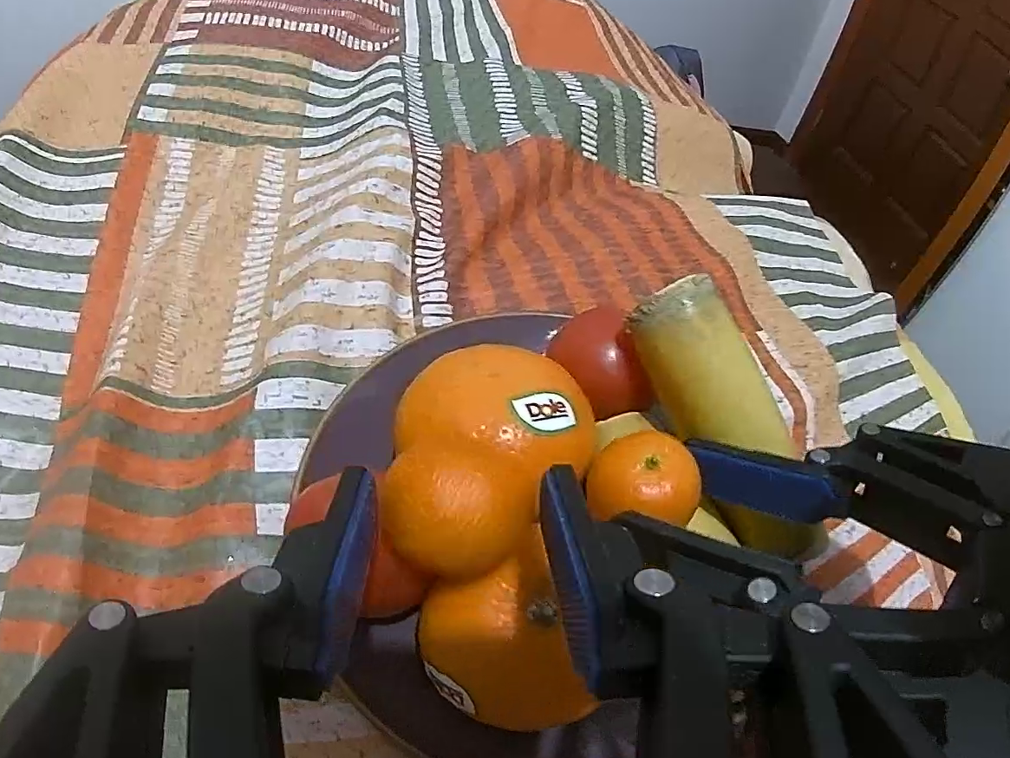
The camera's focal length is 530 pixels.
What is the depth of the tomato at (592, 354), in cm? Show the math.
Actual size: about 4.1 cm
Opposite edges: (578, 314), (614, 414)
Size in the image = sqrt((614 - 578)^2 + (414 - 314)^2) = 106 px
Distance from the camera = focal length * actual size / size in the image = 530 * 4.1 / 106 = 20.5 cm
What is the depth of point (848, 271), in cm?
34.8
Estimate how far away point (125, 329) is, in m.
0.20
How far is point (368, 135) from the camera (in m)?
0.30
